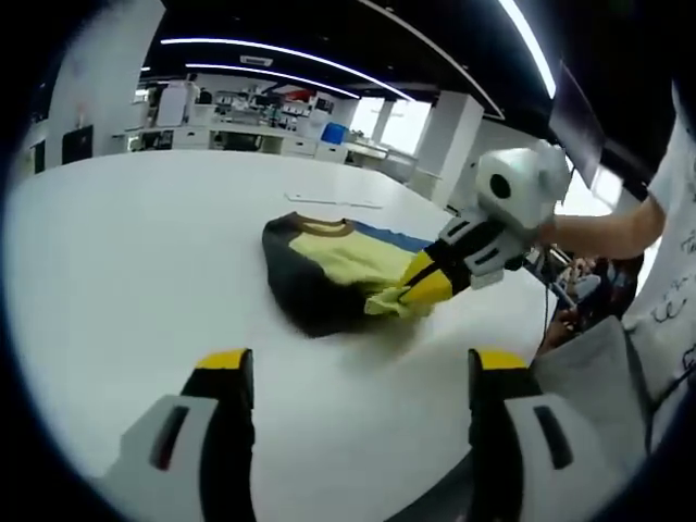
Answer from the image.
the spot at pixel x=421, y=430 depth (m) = 0.16
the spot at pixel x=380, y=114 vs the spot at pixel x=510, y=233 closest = spot at pixel x=510, y=233
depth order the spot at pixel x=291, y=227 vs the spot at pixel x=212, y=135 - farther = spot at pixel x=212, y=135
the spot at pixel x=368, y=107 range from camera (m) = 5.98
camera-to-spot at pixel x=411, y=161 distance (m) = 2.76
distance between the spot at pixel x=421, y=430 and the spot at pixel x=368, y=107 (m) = 7.50
